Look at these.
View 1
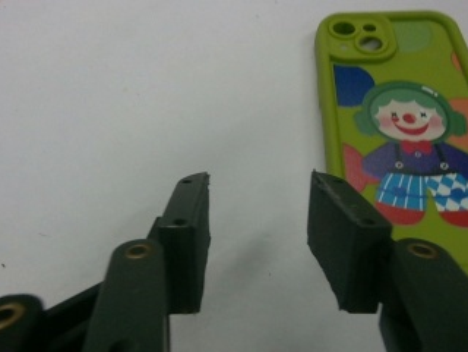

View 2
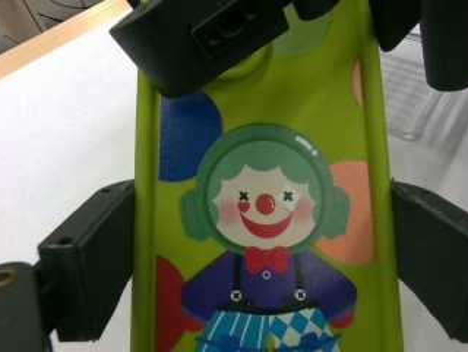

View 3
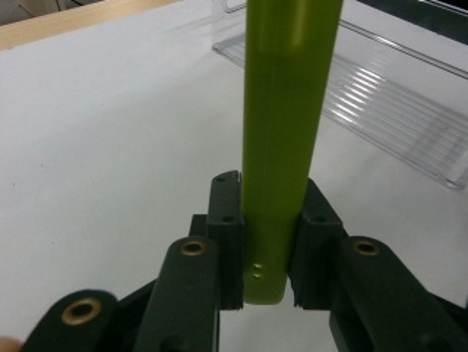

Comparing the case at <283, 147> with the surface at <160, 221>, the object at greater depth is the surface at <160, 221>.
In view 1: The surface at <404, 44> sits 17.6 centimetres from the camera.
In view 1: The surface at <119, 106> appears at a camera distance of 18.2 centimetres.
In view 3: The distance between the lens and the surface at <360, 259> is 6.8 centimetres.
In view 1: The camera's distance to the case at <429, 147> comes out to 14.1 centimetres.
